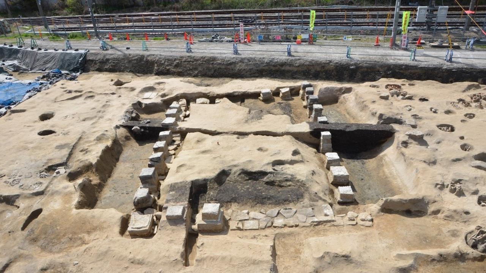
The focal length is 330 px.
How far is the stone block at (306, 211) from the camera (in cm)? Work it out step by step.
Opposite edges: (296, 212), (313, 211)
Physical span ≈ 34.6 cm
Span in pixels = √((313 − 296)² + (212 − 211)²) = 17 px
Depth = focal length × physical span / span in pixels = 330 × 34.6 / 17 = 671.6 cm
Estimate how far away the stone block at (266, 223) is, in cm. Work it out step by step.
Opposite edges: (259, 223), (272, 223)
Physical span ≈ 26.5 cm
Span in pixels = 272 − 259 = 13 px
Depth = focal length × physical span / span in pixels = 330 × 26.5 / 13 = 672.7 cm
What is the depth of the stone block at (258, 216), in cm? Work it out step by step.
Opposite edges: (248, 214), (266, 216)
Physical span ≈ 36.0 cm
Span in pixels = √((266 − 248)² + (216 − 214)²) = 18 px
Depth = focal length × physical span / span in pixels = 330 × 36.0 / 18 = 660.0 cm
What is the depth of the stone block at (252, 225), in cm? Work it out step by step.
Opposite edges: (243, 225), (259, 224)
Physical span ≈ 31.6 cm
Span in pixels = √((259 − 243)² + (225 − 224)²) = 16 px
Depth = focal length × physical span / span in pixels = 330 × 31.6 / 16 = 651.8 cm
